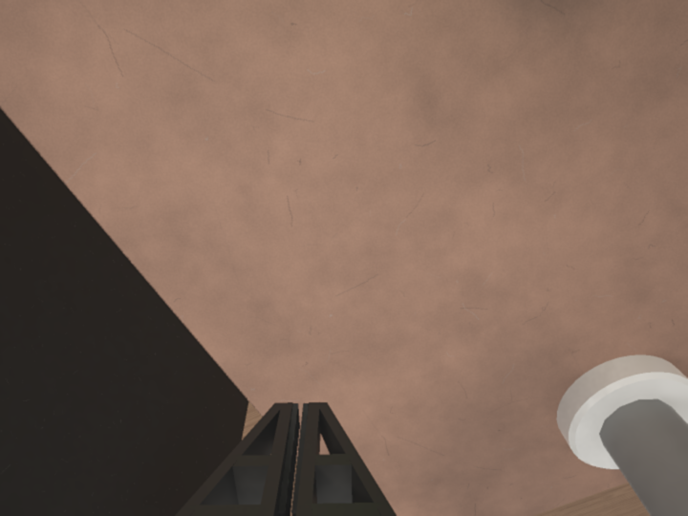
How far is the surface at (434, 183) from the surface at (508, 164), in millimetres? 40 mm.
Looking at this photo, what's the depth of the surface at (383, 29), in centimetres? 20.6 cm.
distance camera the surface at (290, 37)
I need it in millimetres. 205 mm.
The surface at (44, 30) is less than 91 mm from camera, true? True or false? False.
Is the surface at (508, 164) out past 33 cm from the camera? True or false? False.
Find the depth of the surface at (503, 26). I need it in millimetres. 208 mm.
